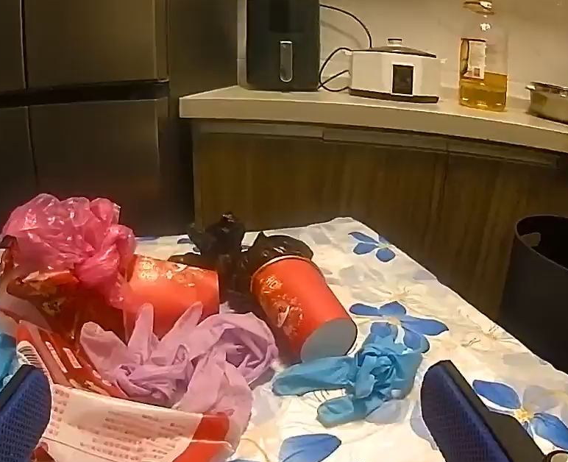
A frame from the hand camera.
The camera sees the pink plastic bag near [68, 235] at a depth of 32.8 centimetres.
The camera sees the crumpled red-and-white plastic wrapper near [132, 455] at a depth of 20.0 centimetres.
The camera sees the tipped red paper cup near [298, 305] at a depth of 35.8 centimetres.
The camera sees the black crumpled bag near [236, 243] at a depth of 45.1 centimetres.
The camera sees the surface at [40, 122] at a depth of 97.8 centimetres.
